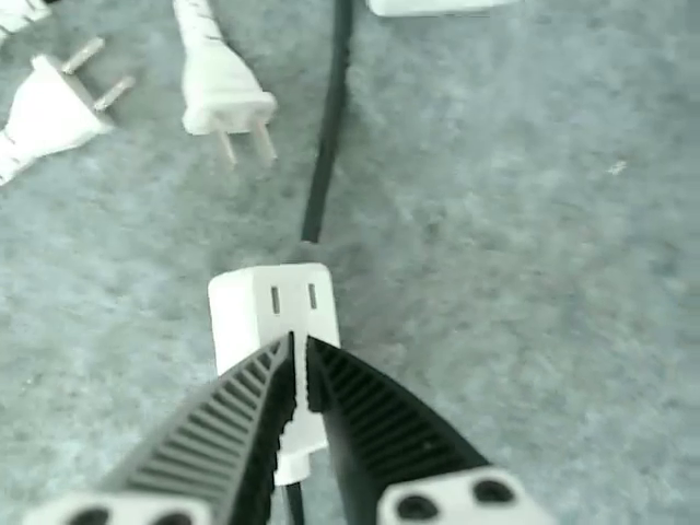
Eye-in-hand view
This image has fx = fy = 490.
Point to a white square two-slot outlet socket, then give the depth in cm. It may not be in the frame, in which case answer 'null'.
(268, 301), 12.4 centimetres
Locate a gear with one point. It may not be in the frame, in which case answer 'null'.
null
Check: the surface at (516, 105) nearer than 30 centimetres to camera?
yes
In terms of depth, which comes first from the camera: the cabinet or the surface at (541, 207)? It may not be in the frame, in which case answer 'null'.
null
